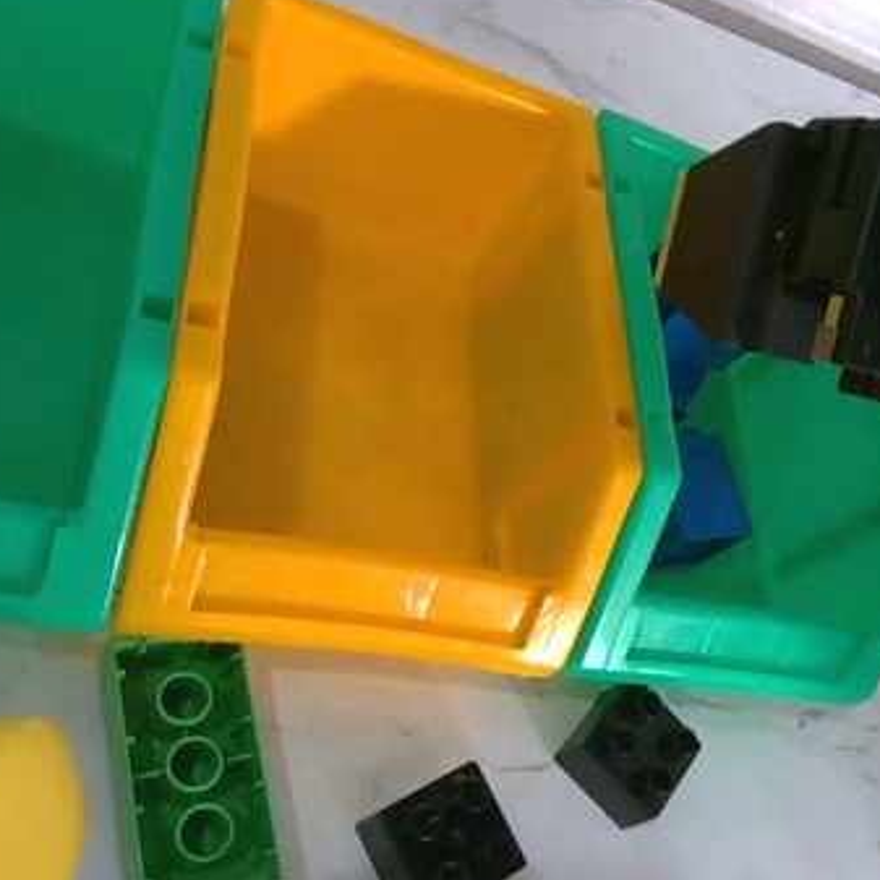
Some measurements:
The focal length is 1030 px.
- Should someone behind the camera, looking the same way, grab the green lego @ [186, 758] with their right or left hand if they want to reach across their body?
- Right.
- Should an alarm that triggers when the green lego @ [186, 758] is right of the gripper in the camera view stay silent?
- Yes.
